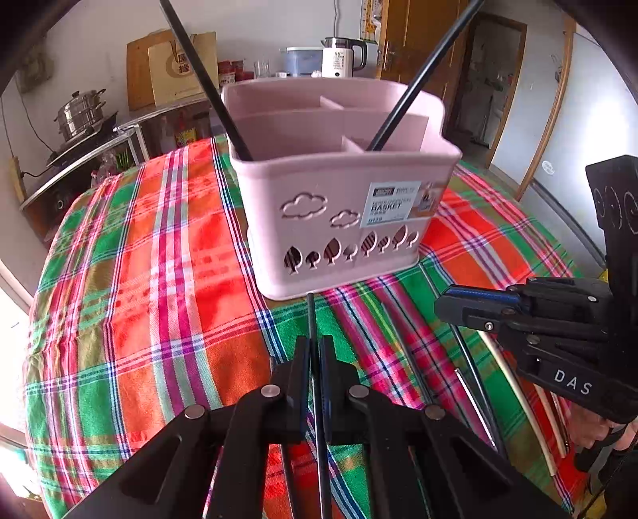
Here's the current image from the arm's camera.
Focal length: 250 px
In three-dimensional space, how far apart are the point at x=194, y=254 and the point at x=331, y=399, in millimetres? Leave out the unit. Answer: 185
The point at x=258, y=179: less than 50 millimetres from camera? (Y/N) Answer: N.
How far does the camera sit from the point at x=401, y=196, in millimetres? Leave out the unit. Answer: 143
How far is the point at x=338, y=243 from where the picture was taken, in millimetres? Leave out the unit. Answer: 166
I'm trying to tell which is farther from the camera, the point at x=331, y=399 or the point at x=233, y=243. Answer: point at x=233, y=243
How far is the point at x=252, y=442 from me, looking through this camera, in millimetres? Leave out the unit. Answer: 56
Is distance camera to the point at x=194, y=254 smaller than 500 millimetres? (Y/N) Answer: Y.
